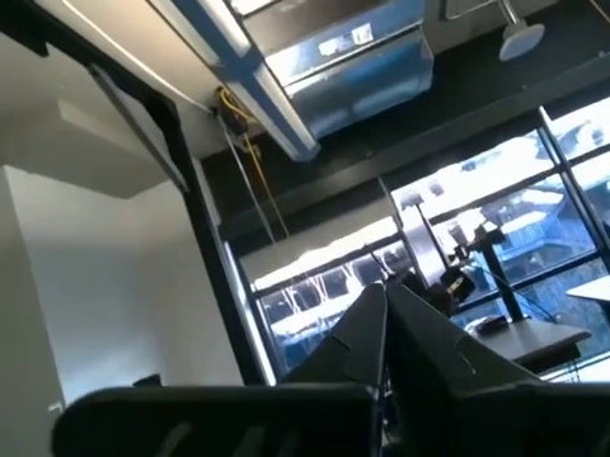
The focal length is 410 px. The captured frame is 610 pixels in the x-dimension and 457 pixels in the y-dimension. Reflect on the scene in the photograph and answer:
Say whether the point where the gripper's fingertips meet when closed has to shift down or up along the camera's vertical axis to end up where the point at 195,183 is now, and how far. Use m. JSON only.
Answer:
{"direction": "up", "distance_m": 0.118}

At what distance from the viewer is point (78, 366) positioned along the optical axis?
2.881 meters

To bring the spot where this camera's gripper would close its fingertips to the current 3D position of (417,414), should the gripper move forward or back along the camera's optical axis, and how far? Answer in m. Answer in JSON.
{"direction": "back", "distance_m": 0.034}

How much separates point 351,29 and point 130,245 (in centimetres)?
263.0

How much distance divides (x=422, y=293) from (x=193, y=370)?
3196mm

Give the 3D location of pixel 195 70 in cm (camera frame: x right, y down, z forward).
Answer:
(-72.1, -105.0, 283.8)

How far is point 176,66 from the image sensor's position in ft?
8.995

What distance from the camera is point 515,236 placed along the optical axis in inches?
133.28

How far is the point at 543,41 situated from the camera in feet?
11.135

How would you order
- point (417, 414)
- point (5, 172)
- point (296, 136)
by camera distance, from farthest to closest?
point (5, 172)
point (296, 136)
point (417, 414)

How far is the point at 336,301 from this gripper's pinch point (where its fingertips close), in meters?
3.566

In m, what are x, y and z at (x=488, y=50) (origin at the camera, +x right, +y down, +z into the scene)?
(1.606, -1.563, 3.478)

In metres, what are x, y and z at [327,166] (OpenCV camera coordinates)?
(0.201, -0.532, 3.600)

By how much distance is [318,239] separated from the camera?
3.668m

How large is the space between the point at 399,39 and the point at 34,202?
2749 mm

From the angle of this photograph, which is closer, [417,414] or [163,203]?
[417,414]

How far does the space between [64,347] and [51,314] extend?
0.762 feet

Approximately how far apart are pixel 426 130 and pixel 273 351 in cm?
233.2

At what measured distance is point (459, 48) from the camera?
11.583 feet

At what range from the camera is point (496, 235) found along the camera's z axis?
1.431 meters

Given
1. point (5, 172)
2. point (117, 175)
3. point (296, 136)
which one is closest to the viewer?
point (296, 136)

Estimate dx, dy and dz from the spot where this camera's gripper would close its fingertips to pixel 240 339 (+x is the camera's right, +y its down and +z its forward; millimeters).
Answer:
(-149, 206, 747)

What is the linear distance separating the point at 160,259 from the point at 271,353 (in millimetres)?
1271

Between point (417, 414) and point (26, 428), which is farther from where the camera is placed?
point (26, 428)

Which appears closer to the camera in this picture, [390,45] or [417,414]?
[417,414]

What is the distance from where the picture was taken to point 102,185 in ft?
11.940

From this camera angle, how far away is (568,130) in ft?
11.056
